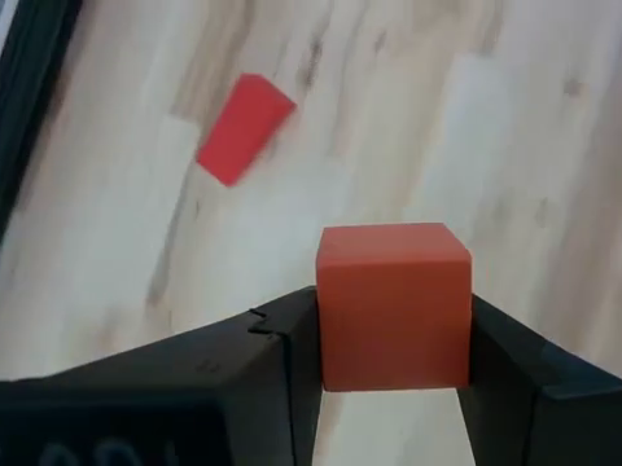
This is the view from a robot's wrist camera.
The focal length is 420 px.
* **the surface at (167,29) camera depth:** 0.266 meters
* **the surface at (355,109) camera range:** 0.253 meters
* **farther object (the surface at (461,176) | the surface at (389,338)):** the surface at (461,176)
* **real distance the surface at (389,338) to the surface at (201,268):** 0.198 meters
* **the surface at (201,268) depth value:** 0.262 meters
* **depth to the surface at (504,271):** 0.242 meters
